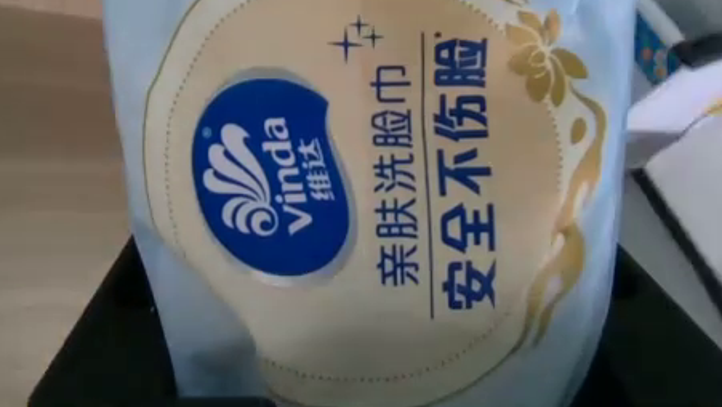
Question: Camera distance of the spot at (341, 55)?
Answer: roughly 5.9 centimeters

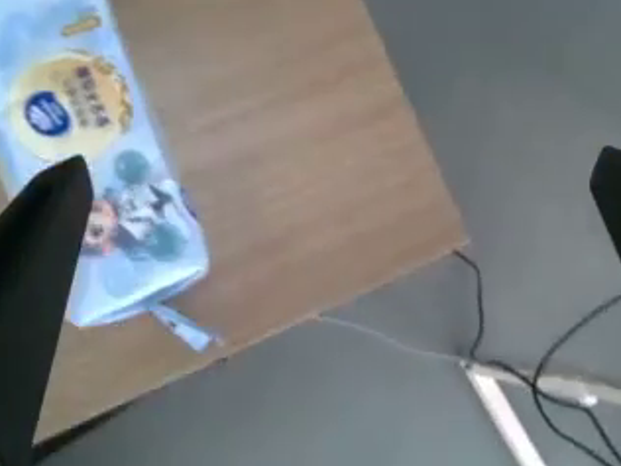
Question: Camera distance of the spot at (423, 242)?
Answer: roughly 45.6 centimeters

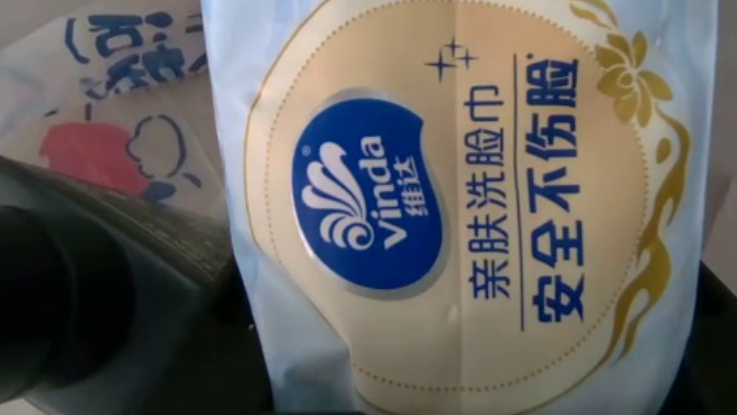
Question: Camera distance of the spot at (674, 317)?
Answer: roughly 6.3 centimeters

